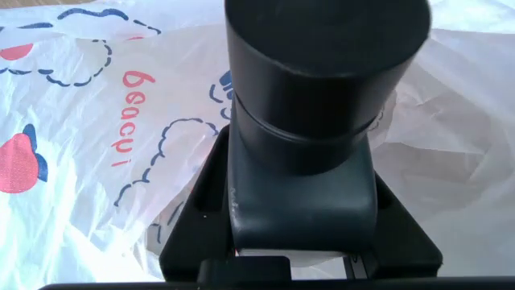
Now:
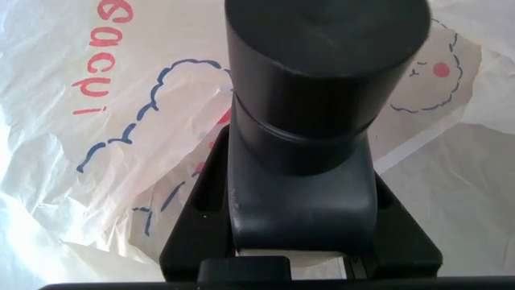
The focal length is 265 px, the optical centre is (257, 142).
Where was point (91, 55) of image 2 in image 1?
[122, 124]
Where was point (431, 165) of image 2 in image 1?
hidden
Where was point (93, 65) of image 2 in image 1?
[123, 131]
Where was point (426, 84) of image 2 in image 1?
hidden
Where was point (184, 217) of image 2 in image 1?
on the gripper
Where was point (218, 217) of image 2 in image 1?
on the gripper
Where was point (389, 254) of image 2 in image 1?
on the gripper
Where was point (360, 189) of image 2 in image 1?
on the gripper
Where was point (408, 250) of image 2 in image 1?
on the gripper
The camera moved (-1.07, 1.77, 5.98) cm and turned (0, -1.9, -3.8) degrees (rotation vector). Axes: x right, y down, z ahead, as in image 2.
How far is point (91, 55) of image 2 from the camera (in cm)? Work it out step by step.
Same point in image 1: (122, 124)
Lens distortion: small
Without the rotation = (122, 124) rotated by (0, 1.9, 3.8) degrees = (134, 116)
Shift in y = 116 - 55 = 61 px
Pixels from centre = 116 - 142 = -26 px
Depth = (focal length * move down - pixels from centre * move ahead) / shift = (265 * 1.77 - (-26) * 5.98) / 61 = (469.05 - (-155.48)) / 61 = 624.53 / 61 = 10.2 cm
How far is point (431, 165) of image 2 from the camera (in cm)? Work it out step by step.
Same point in image 1: hidden, so can't triangulate
Depth ~ 17.0 cm
